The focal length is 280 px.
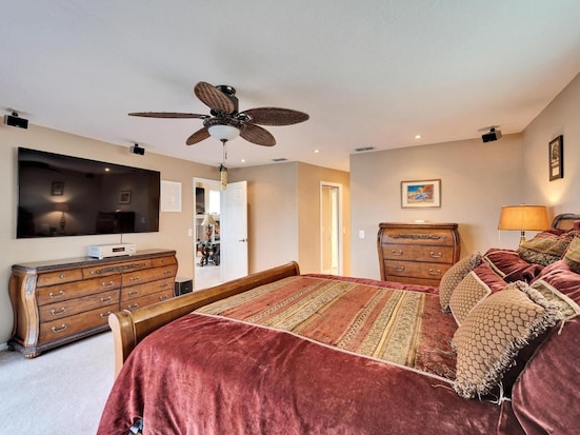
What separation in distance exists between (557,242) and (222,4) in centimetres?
228

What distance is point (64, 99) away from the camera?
242 cm

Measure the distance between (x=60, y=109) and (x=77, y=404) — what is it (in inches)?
102

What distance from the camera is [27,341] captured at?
2.68 metres

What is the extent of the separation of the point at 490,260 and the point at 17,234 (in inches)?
175

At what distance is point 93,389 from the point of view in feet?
7.25

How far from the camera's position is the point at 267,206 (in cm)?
539

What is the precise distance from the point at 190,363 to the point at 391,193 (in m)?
3.80

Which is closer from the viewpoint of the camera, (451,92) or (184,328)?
(184,328)

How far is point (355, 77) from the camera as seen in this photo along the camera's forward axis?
6.88 feet

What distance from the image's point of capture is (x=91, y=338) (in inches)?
123

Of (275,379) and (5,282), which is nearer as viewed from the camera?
(275,379)

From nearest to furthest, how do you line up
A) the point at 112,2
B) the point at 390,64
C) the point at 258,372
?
1. the point at 258,372
2. the point at 112,2
3. the point at 390,64

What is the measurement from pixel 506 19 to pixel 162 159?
175 inches

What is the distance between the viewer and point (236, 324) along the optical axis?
1525 millimetres

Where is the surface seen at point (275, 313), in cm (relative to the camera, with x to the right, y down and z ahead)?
(-9, 59, 172)

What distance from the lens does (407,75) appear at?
2087 millimetres

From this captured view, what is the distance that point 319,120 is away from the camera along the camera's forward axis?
2.99 metres

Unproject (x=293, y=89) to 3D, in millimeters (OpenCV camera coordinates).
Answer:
(23, -1054, 2256)

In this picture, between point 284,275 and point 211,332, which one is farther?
point 284,275

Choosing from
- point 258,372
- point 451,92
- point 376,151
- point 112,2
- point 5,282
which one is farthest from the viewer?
point 376,151

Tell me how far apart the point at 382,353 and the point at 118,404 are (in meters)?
1.29

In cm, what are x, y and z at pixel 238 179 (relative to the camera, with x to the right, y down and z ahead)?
(-108, -79, 570)
